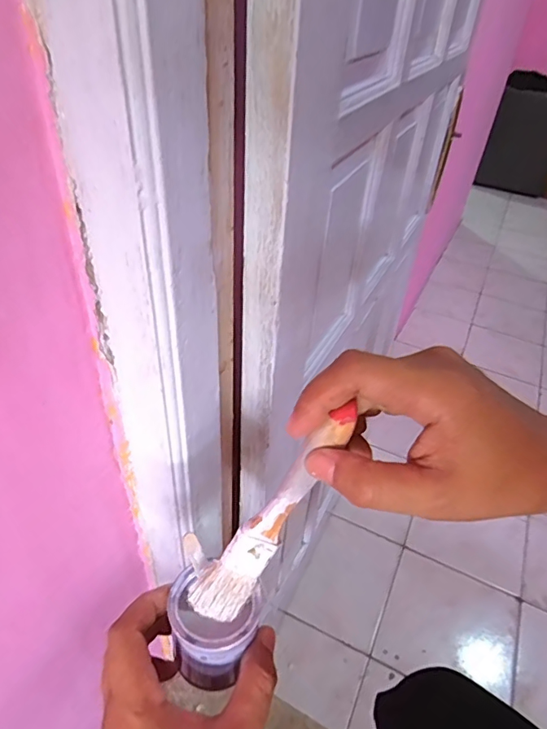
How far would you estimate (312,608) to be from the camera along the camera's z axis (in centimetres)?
114.1

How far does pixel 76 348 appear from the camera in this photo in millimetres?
346

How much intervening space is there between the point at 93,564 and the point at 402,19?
0.620 m

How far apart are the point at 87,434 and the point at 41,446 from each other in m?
0.047

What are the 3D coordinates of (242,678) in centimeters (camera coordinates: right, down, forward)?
(-1.7, 17.5, 26.8)

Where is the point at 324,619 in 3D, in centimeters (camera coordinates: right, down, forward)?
(11.9, 59.9, 113.4)

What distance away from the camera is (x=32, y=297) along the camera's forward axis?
0.297 meters

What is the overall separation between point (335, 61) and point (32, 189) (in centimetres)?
23.5

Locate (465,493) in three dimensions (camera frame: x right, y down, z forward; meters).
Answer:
(0.086, 0.058, 0.217)

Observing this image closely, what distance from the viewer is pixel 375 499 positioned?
8.48 inches

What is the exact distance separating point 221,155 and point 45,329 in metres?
0.164

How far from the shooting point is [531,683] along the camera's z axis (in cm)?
107.7

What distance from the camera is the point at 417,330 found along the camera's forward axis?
2.191 metres

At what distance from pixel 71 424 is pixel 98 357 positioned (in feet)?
0.188

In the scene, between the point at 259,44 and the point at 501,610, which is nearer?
the point at 259,44

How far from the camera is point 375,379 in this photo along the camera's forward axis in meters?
0.212

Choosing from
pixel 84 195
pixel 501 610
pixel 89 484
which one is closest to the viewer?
pixel 84 195

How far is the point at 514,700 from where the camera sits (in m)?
1.066

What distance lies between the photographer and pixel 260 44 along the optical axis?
0.980 ft

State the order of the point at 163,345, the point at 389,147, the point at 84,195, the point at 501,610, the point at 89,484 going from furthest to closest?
the point at 501,610
the point at 389,147
the point at 89,484
the point at 163,345
the point at 84,195

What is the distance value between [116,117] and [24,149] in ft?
0.186

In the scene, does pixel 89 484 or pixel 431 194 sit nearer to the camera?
pixel 89 484

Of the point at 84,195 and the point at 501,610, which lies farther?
the point at 501,610
